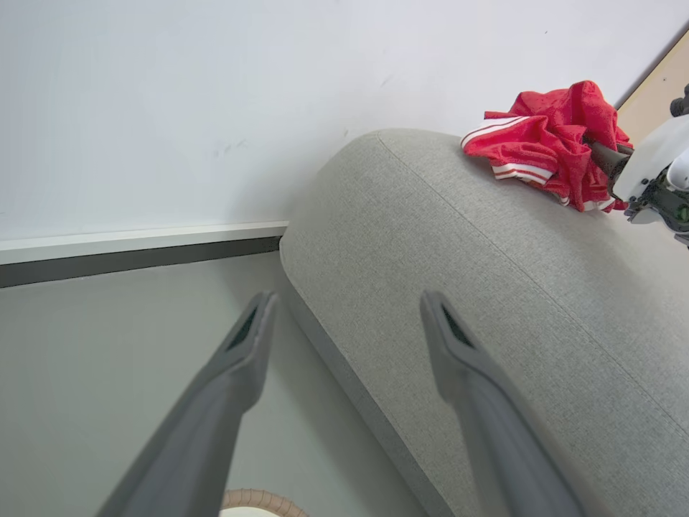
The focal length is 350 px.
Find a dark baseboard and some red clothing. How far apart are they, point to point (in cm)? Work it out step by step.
Dark baseboard: pixel (31, 271), depth ≈ 42.3 cm
Red clothing: pixel (529, 137), depth ≈ 40.0 cm
Offset across the image ≈ 61.9 cm
Depth offset = 42.3 - 40.0 = 2.3 cm
Distance = √(offset across the image² + depth offset²) = √(61.9² + 2.3²) = 61.9 cm
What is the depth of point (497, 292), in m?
0.316
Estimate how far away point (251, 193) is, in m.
0.557
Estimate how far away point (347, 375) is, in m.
0.455
